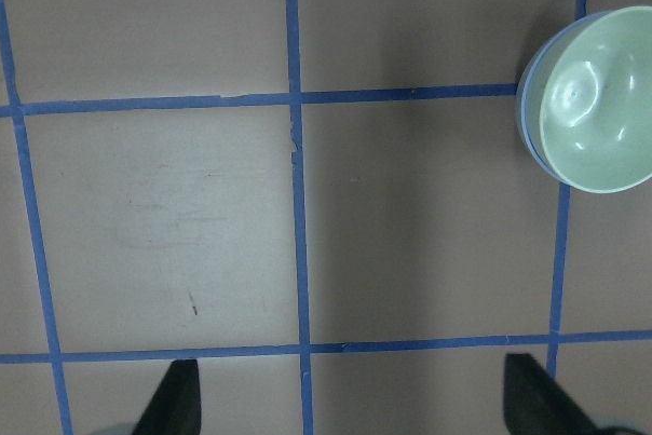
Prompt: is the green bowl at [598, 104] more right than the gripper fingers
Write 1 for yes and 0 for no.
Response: 1

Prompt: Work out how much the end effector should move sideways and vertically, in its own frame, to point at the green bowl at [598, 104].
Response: right 231 millimetres, up 98 millimetres

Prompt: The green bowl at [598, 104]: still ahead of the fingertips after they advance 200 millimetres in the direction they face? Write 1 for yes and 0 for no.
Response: 1

